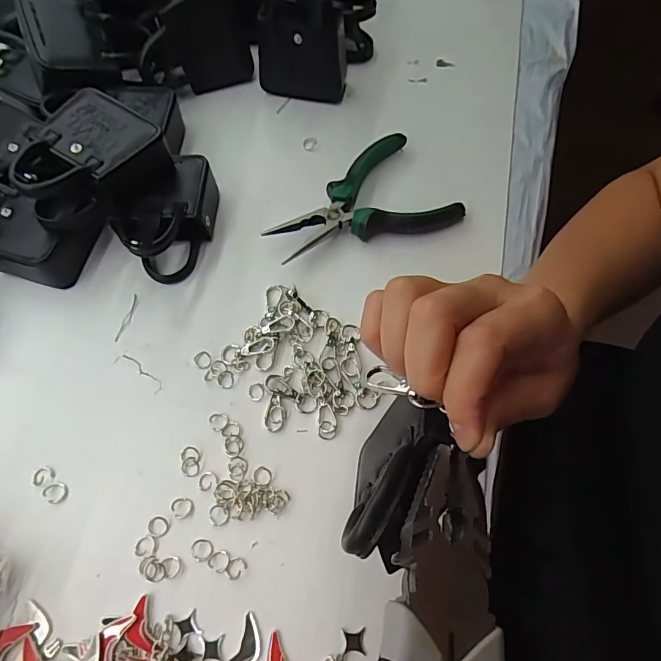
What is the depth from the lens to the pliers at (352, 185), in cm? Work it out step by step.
Opposite edges: (268, 237), (396, 133)
Actual size parallel to the image plane ≈ 13.3 cm
Size in the image = √((396 - 268)² + (237 - 133)²) = 165 px
Focal length ≈ 440 px
Depth = focal length · actual size / size in the image = 440 · 13.3 / 165 = 35.5 cm
